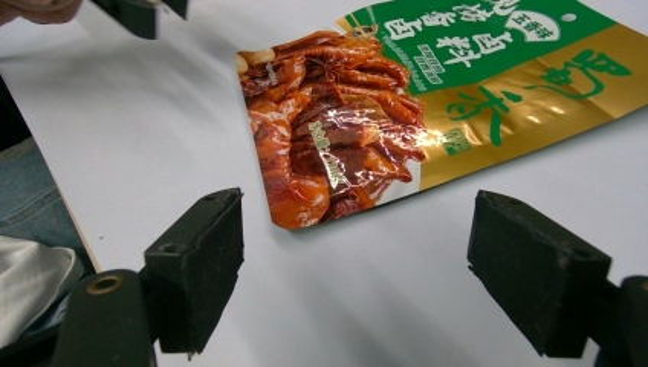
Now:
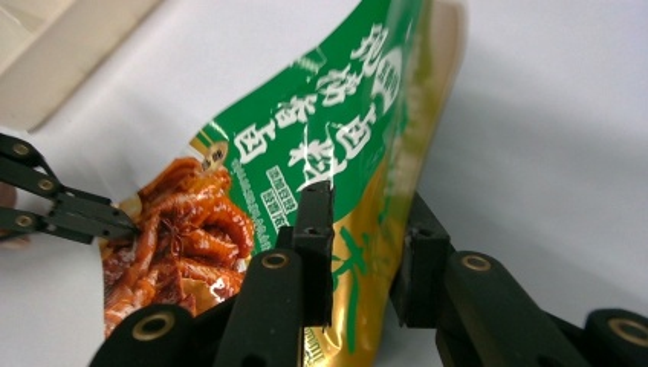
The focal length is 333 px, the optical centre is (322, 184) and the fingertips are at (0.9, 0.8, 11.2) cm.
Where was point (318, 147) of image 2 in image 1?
[459, 41]
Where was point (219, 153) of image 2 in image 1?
[370, 29]
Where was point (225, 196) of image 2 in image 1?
[378, 54]
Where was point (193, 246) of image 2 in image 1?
[350, 78]
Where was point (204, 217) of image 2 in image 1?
[357, 64]
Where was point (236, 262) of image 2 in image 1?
[395, 88]
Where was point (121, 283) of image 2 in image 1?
[262, 97]
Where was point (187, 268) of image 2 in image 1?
[345, 89]
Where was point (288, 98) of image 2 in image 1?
[429, 10]
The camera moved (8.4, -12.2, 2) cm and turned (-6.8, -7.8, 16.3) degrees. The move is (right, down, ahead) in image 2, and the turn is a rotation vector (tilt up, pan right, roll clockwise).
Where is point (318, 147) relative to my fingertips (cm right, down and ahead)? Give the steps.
Match in image 1: (459, 41)
Lens distortion: small
With the camera's turn undone = (459, 41) rotated by (6.8, 7.8, -16.3) degrees = (468, -64)
Parallax in y = -64 - 147 = -211 px
Pixels from centre = -64 - 184 = -248 px
Depth = (focal length * move down - pixels from centre * move ahead) / parallax = (333 * (-12.2) - (-248) * 2) / (-211) = (-4062.6 - (-496)) / (-211) = -3566.6 / (-211) = 16.9 cm
Right of the camera = (x - centre x) * depth / focal length = (318 - 322) * 16.9 / 333 = -0.2 cm
Down from the camera = (y - centre y) * depth / focal length = (147 - 184) * 16.9 / 333 = -1.9 cm
From the fingertips = (right, down, depth) - fingertips = (-0.2, -1.9, 16.9) - (0.9, 0.8, 11.2) = (-1.1, -2.7, 5.7) cm
Between the fingers? no
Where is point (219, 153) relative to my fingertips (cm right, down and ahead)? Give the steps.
Match in image 1: (370, 29)
Lens distortion: small
With the camera's turn undone = (370, 29) rotated by (6.8, 7.8, -16.3) degrees = (366, -41)
Parallax in y = -41 - 153 = -194 px
Pixels from centre = -41 - 184 = -225 px
Depth = (focal length * move down - pixels from centre * move ahead) / parallax = (333 * (-12.2) - (-225) * 2) / (-194) = (-4062.6 - (-450)) / (-194) = -3612.6 / (-194) = 18.6 cm
Right of the camera = (x - centre x) * depth / focal length = (219 - 322) * 18.6 / 333 = -5.8 cm
Down from the camera = (y - centre y) * depth / focal length = (153 - 184) * 18.6 / 333 = -1.7 cm
From the fingertips = (right, down, depth) - fingertips = (-5.8, -1.7, 18.6) - (0.9, 0.8, 11.2) = (-6.7, -2.5, 7.4) cm
Between the fingers? no
